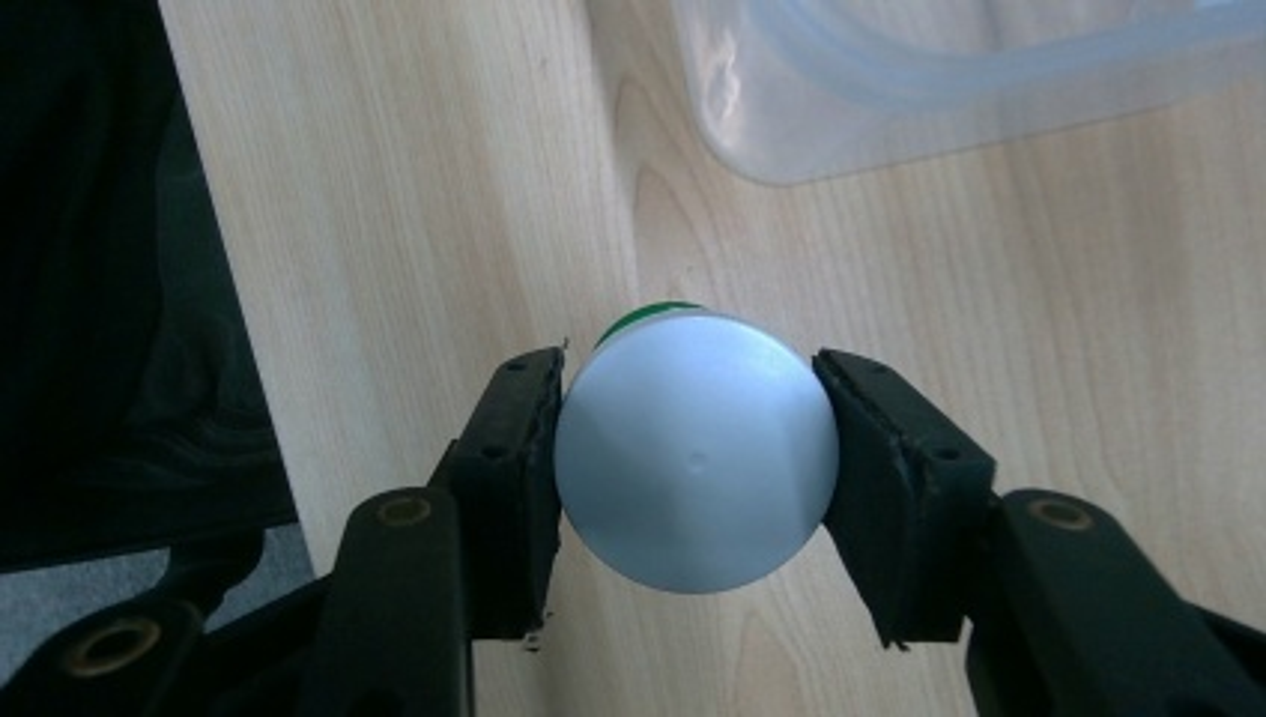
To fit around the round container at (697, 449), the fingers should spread 0.04 m.
